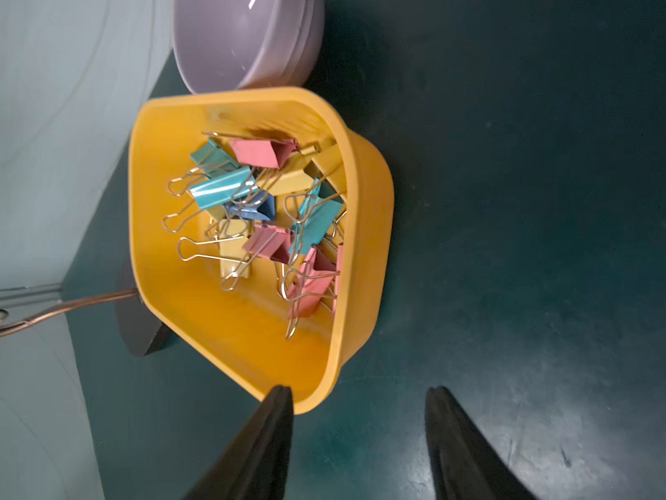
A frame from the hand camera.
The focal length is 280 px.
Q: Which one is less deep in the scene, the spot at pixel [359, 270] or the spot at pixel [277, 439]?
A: the spot at pixel [277, 439]
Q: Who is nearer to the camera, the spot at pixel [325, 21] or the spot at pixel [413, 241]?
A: the spot at pixel [413, 241]
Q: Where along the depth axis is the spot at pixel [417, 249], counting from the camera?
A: 0.173 m
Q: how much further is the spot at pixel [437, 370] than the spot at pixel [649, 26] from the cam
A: 0.064 m
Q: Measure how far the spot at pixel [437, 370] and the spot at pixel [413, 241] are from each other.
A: 0.076 m
